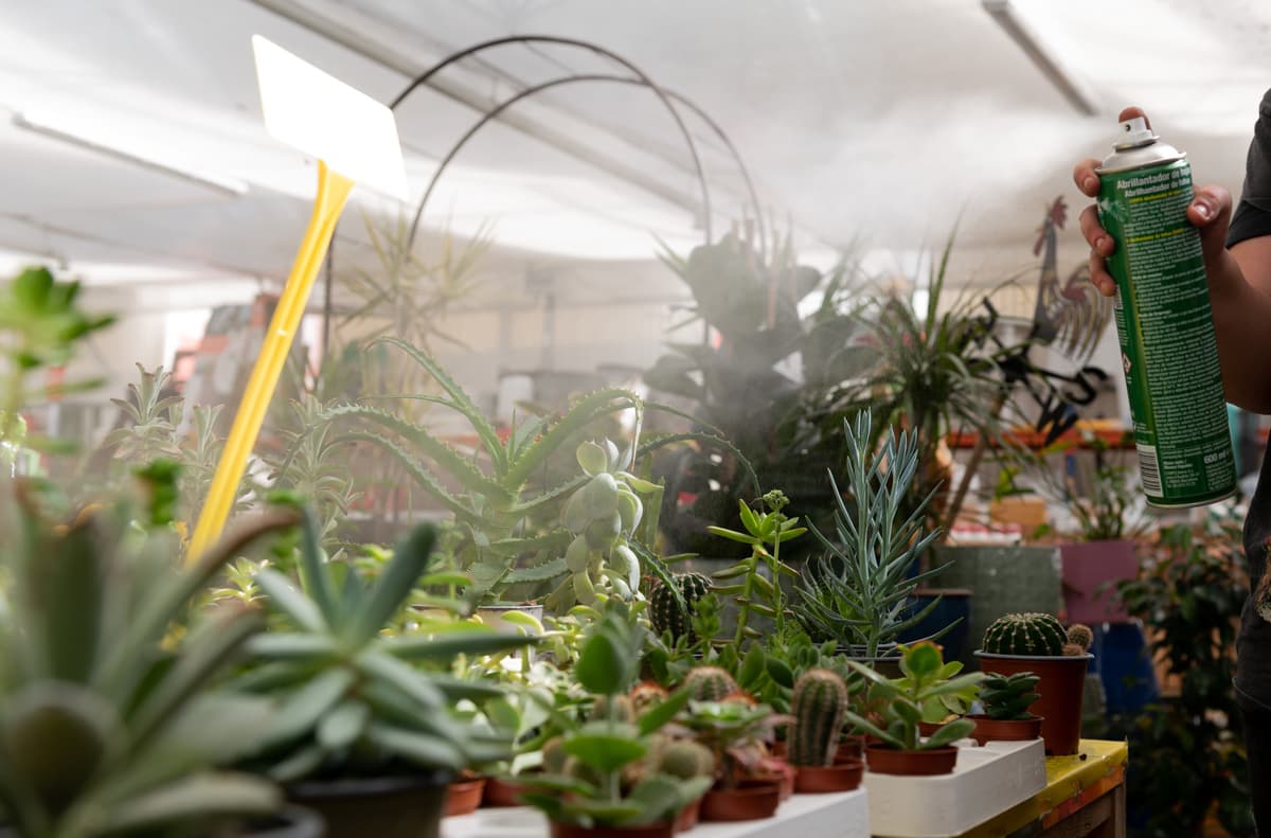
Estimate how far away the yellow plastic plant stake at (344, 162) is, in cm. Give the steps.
Edges: (259, 36), (193, 560)
True span ≈ 35.8 cm
Apparent span = sqrt((259 - 193)^2 + (560 - 36)^2) = 528 px
Focal length ≈ 1110 px
Depth = focal length * true span / apparent span = 1110 * 35.8 / 528 = 75.3 cm
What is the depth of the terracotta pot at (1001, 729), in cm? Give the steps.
Edges: (973, 730), (1041, 726)
True span ≈ 5.3 cm
Apparent span = sqrt((1041 - 973)^2 + (730 - 726)^2) = 68 px
Depth = focal length * true span / apparent span = 1110 * 5.3 / 68 = 86.5 cm
